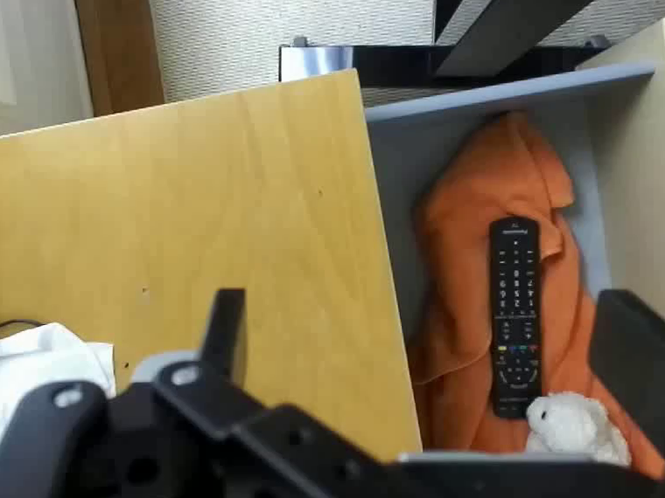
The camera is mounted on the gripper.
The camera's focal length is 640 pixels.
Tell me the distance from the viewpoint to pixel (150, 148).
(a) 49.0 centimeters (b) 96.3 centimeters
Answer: a
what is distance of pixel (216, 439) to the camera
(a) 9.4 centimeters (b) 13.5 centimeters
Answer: a
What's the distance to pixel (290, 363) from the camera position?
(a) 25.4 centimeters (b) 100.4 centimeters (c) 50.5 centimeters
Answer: c
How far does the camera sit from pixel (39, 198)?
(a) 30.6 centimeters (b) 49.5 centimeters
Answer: b
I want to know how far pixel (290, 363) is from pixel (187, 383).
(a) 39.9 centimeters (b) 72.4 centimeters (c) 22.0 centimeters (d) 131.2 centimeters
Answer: a
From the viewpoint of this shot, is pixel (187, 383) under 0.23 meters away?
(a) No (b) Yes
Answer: b
